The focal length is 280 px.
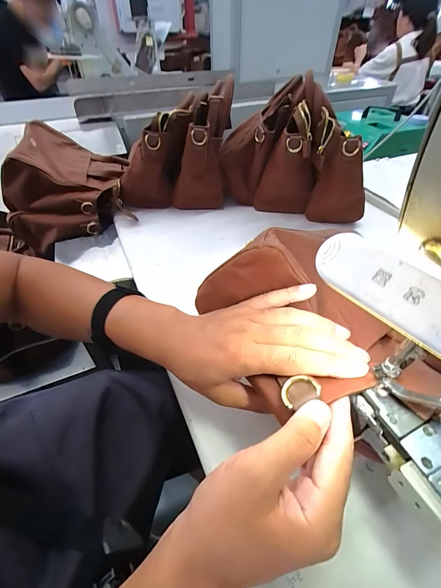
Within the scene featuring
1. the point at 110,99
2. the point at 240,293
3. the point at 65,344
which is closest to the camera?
the point at 240,293

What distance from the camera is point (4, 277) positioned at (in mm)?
331

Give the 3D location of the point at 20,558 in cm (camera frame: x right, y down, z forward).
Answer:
(-22.0, 29.1, 31.0)

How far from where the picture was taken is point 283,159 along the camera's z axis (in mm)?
555

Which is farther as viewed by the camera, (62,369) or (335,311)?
(62,369)

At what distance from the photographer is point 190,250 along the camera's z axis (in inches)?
23.19

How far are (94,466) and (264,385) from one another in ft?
1.005

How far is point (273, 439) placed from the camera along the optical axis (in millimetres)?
173

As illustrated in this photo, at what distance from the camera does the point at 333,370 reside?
0.210 metres

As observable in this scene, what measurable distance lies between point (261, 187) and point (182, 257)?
0.227 meters

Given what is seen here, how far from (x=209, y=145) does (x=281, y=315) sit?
0.469 m

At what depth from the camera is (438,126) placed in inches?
3.69

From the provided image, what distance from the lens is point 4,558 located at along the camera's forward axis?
300mm

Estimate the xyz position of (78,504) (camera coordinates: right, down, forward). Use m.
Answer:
(-0.179, 0.265, 0.355)

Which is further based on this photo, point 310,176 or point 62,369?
point 62,369

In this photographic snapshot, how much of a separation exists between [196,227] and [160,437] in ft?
1.297

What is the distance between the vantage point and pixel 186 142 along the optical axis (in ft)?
1.749

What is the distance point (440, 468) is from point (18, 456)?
1.503 ft

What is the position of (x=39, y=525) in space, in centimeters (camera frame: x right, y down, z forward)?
(-21.2, 27.2, 33.1)

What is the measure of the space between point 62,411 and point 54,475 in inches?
3.78

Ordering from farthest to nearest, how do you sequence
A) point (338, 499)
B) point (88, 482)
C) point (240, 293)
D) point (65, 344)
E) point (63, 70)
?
point (63, 70), point (65, 344), point (88, 482), point (240, 293), point (338, 499)

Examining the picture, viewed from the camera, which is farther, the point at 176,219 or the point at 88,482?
the point at 176,219

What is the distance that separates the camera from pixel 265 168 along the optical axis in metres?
0.576
